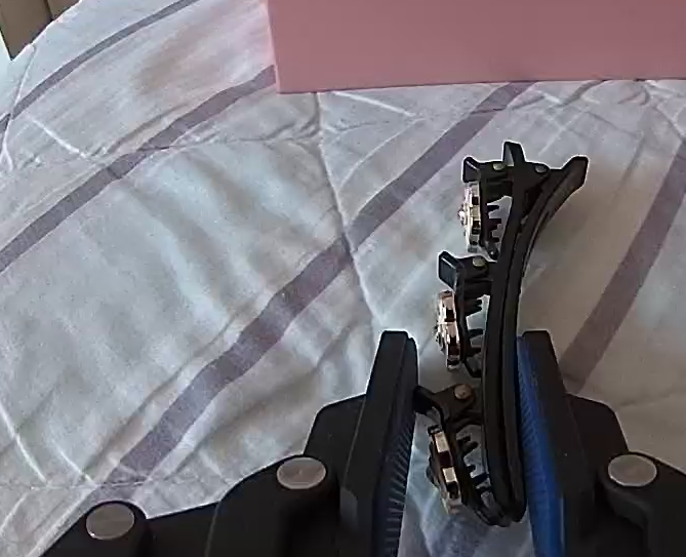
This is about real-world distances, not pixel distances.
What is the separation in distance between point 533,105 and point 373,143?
0.171 feet

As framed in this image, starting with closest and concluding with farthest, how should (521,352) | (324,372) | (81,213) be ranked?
(521,352) → (324,372) → (81,213)

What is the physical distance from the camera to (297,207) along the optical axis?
0.526 feet

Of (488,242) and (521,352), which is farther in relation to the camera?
(488,242)

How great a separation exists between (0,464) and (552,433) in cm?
11.3

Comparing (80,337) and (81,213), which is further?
(81,213)

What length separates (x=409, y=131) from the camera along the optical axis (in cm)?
17.7

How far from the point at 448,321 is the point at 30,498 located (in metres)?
0.10

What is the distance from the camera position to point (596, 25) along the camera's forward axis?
17.3cm

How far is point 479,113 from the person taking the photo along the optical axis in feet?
0.59

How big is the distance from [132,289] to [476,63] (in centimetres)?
12.2

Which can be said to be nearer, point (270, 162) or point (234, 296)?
point (234, 296)

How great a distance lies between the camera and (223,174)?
0.17 meters

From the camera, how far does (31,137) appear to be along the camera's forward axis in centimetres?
18.4

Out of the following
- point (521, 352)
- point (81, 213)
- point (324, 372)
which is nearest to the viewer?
point (521, 352)

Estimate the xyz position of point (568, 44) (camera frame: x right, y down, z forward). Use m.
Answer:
(0.070, -0.073, 0.179)

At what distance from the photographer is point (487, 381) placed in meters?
0.11

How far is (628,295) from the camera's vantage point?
0.449 feet

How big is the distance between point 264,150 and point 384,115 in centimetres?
3.8

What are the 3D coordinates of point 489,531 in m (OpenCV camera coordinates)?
(0.025, 0.048, 0.109)

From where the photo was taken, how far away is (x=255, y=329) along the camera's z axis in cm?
13.9

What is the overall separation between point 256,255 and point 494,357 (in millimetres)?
65

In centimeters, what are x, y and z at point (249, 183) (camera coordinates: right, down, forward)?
(-2.5, -2.5, 16.7)
